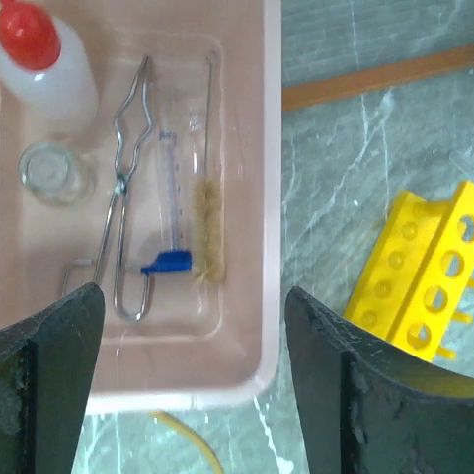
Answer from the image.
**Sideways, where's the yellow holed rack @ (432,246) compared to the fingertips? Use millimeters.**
right by 182

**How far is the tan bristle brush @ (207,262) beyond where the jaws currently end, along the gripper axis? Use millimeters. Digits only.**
135

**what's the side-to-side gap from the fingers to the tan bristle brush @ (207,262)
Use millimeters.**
right by 2

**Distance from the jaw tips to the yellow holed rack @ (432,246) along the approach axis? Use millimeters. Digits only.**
132

